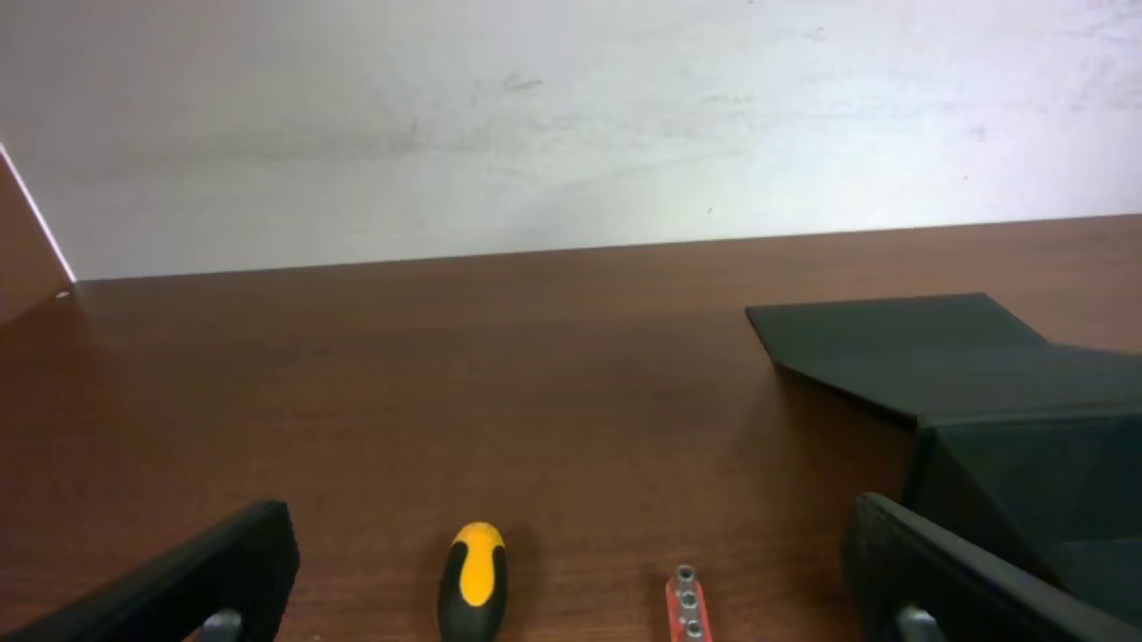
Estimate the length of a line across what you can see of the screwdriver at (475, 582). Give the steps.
Physical size ~ 2.7 cm
Edges: (441, 582), (505, 582)
Size in pixels = 505 - 441 = 64 px
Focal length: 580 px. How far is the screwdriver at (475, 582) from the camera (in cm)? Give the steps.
Distance from the camera = focal length * physical size / size in pixels = 580 * 2.7 / 64 = 24.5 cm
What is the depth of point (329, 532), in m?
0.310
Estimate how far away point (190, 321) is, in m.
0.523
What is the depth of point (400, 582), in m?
0.280
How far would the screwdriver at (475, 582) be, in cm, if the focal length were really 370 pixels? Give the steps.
Distance from the camera = focal length * physical size / size in pixels = 370 * 2.7 / 64 = 15.6 cm
